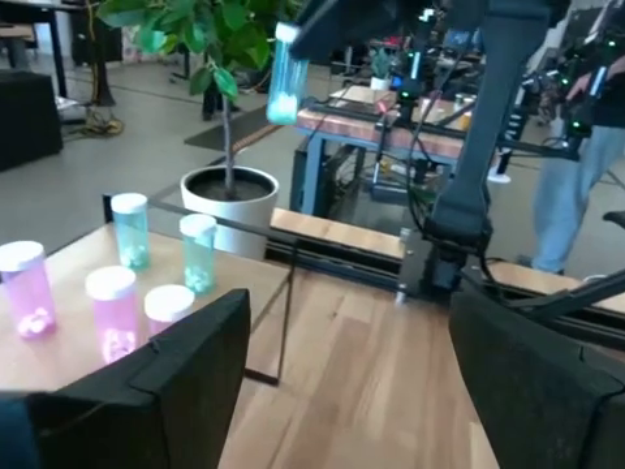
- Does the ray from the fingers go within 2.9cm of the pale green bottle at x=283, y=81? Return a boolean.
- false
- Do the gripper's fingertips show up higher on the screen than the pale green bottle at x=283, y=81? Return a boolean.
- false
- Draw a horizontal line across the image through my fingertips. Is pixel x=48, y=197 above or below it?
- above
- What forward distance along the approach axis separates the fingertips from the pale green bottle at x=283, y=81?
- 23.9cm
